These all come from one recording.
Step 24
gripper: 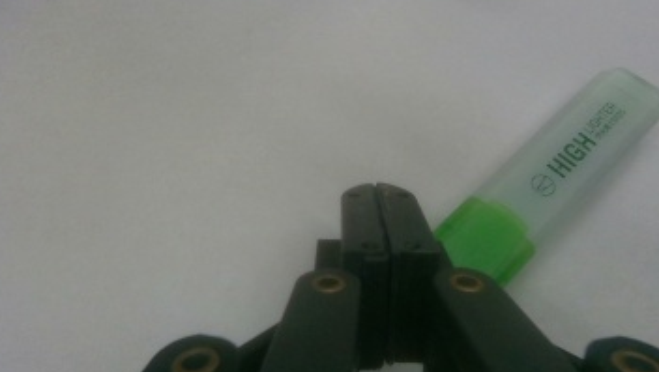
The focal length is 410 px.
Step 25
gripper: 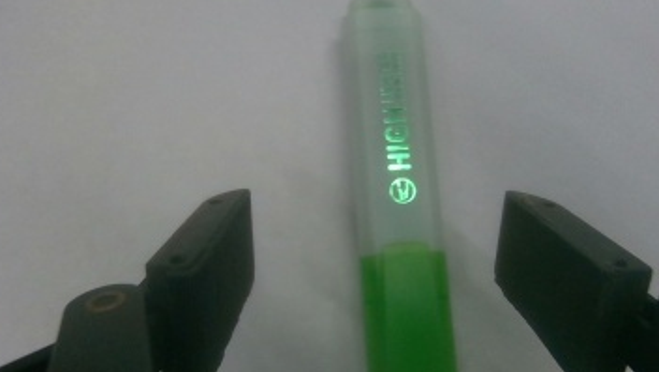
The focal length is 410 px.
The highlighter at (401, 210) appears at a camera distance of 11.7 cm.
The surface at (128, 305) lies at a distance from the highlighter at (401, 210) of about 7.6 cm.
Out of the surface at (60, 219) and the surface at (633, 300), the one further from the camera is the surface at (60, 219).
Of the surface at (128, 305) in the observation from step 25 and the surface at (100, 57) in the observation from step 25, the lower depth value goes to the surface at (128, 305) in the observation from step 25.
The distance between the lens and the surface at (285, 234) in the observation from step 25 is 12.7 cm.
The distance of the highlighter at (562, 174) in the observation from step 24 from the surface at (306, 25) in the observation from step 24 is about 11.6 cm.
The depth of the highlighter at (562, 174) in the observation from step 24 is 11.7 cm.
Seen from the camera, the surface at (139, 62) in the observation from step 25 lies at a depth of 14.1 cm.
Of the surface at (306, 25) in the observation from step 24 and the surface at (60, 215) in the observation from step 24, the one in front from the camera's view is the surface at (60, 215) in the observation from step 24.
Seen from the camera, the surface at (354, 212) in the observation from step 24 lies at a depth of 8.9 cm.
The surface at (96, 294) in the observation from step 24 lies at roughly 11.8 cm from the camera.
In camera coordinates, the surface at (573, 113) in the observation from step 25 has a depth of 13.4 cm.
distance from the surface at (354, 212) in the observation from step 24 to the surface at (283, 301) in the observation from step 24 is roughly 4.2 cm
